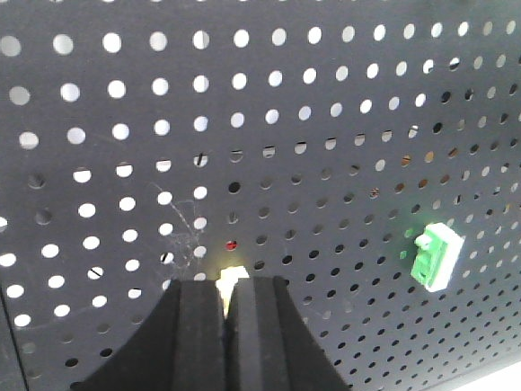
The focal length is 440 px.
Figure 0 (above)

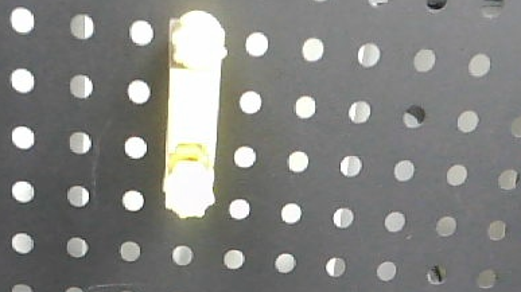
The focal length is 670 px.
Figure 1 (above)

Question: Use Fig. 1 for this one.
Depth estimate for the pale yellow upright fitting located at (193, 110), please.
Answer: around 17.8cm

